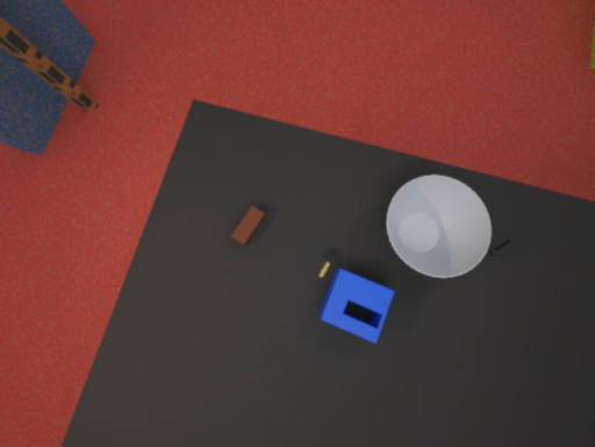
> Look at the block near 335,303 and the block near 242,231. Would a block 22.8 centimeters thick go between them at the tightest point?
nope
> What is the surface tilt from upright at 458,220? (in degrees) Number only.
34
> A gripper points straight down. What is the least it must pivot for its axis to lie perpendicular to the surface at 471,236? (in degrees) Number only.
61
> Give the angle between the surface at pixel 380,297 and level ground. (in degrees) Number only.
0
